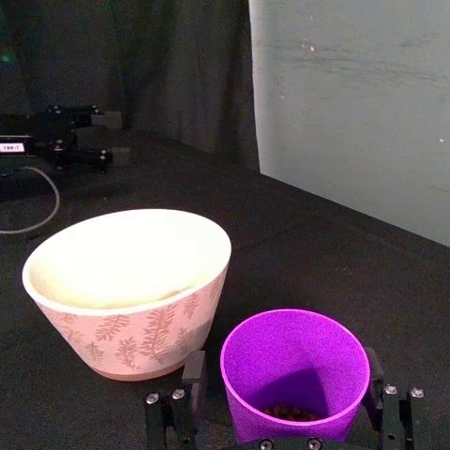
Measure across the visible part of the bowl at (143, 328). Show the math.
Physical size ~ 12.9 cm
Opposite edges: (67, 342), (211, 220)
Size in the image = sqrt((211 - 67)**2 + (342 - 220)**2) = 189 px
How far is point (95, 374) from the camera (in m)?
0.25
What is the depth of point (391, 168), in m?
0.75
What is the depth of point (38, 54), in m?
0.71
